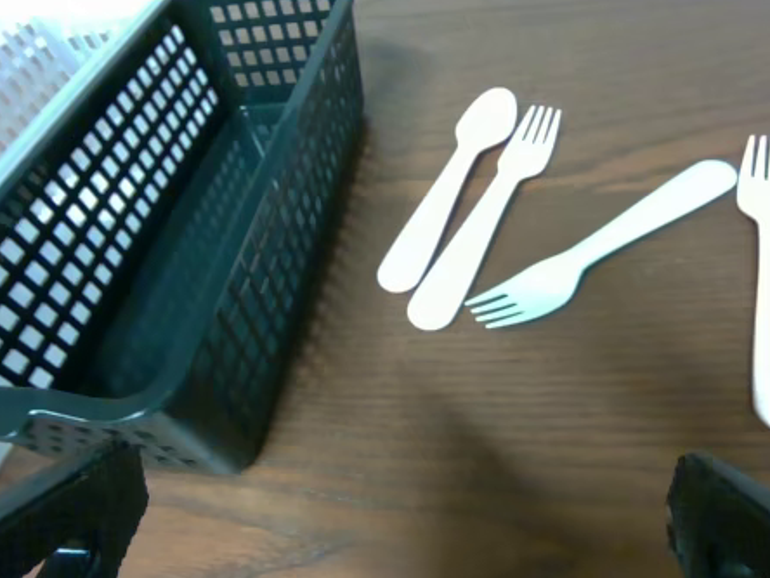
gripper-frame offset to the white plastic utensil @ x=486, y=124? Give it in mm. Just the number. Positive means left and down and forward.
[-50, -17, 283]

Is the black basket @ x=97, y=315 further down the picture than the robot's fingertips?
no

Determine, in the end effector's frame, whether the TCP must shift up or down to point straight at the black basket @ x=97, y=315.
down

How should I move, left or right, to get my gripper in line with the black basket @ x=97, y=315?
left

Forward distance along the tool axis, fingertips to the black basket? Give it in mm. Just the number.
184

